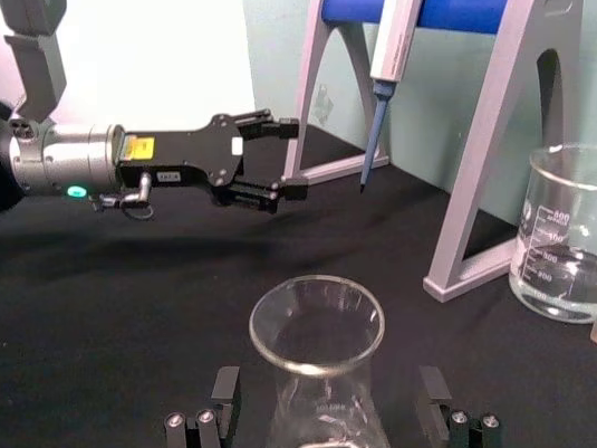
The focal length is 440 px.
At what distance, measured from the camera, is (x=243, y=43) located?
40.17 inches

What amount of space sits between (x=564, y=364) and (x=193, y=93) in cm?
94.0

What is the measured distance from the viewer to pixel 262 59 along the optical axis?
972mm

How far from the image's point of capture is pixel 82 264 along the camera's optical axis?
462mm

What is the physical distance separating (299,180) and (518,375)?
0.213m

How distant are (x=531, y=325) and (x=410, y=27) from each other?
26.3cm

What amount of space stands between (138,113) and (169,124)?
2.75 inches

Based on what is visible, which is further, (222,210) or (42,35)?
(222,210)

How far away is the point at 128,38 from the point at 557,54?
0.865 metres

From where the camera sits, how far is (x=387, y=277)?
406 mm

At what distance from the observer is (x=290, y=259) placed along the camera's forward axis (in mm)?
443

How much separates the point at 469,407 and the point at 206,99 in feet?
3.069

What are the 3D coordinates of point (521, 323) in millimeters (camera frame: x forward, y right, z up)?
(341, 177, -79)

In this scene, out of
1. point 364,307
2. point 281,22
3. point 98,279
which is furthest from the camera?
point 281,22

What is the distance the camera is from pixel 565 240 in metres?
0.311

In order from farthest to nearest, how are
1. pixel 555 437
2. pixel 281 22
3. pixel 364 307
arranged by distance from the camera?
pixel 281 22
pixel 555 437
pixel 364 307

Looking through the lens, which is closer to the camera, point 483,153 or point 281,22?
point 483,153

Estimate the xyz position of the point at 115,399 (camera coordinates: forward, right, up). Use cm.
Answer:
(30.4, -12.8, -12.3)

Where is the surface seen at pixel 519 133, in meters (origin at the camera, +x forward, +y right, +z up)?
(0.441, 0.224, 0.092)

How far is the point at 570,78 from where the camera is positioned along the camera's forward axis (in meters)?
0.331

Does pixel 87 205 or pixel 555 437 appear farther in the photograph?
pixel 87 205

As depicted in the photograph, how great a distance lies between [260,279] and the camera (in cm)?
41.5

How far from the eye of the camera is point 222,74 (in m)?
1.037
